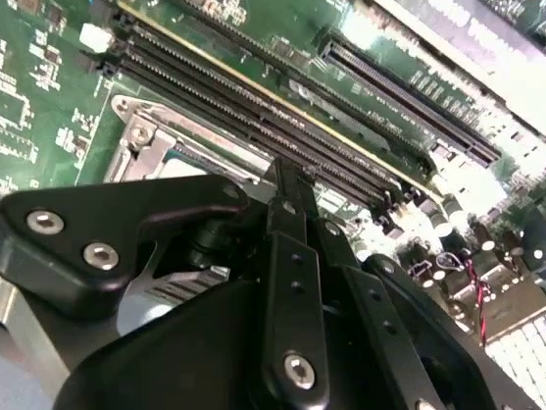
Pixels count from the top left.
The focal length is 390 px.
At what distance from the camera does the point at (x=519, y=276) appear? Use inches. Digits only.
7.9
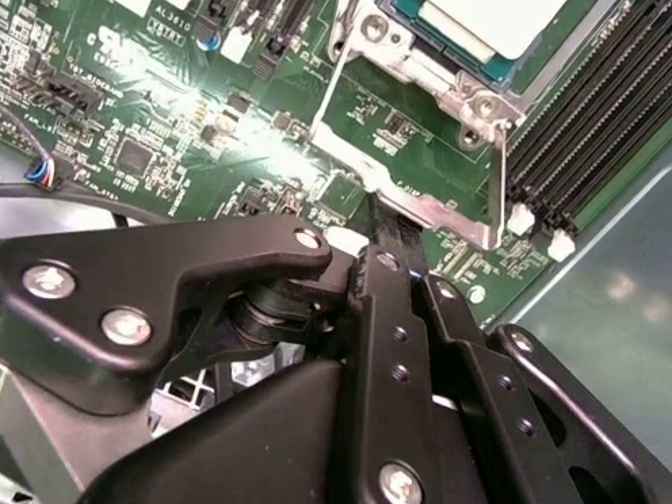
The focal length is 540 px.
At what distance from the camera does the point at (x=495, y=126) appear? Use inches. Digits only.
7.4
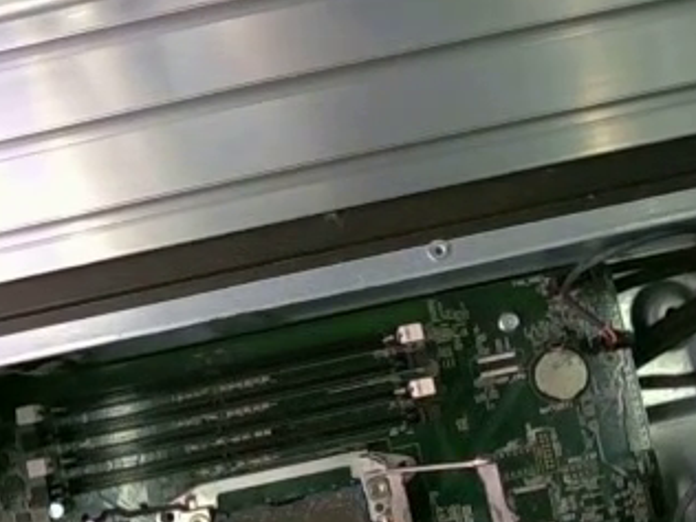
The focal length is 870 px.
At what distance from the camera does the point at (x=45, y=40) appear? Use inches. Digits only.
15.3
